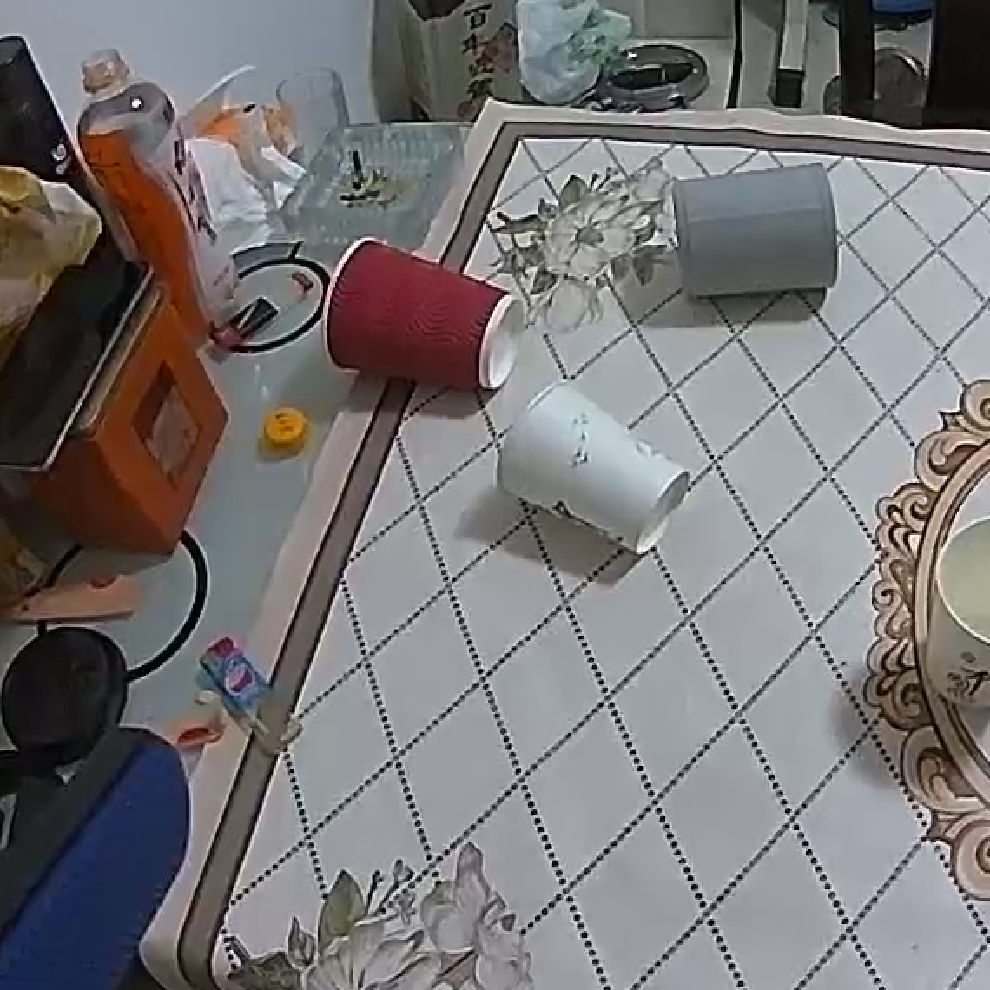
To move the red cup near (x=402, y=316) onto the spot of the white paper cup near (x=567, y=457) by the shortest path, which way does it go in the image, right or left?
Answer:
Right
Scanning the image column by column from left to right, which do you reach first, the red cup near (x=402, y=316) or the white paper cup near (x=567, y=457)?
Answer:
The red cup
